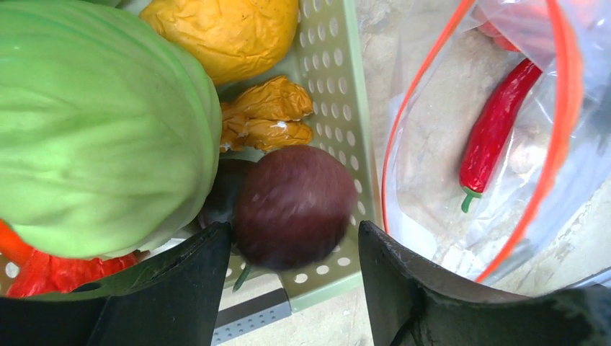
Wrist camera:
how far forward along the gripper's axis is the red chili at pixel (493,126) relative to the finger tips
Answer: 13.8cm
Give the straight-line distance between the pale-green cabbage at pixel (111,108) and the tool tip.
Answer: 8.9cm
In this wrist-cam shot, is the red chili at pixel (493,126) on the left or the right side of the fingers?
Answer: Right
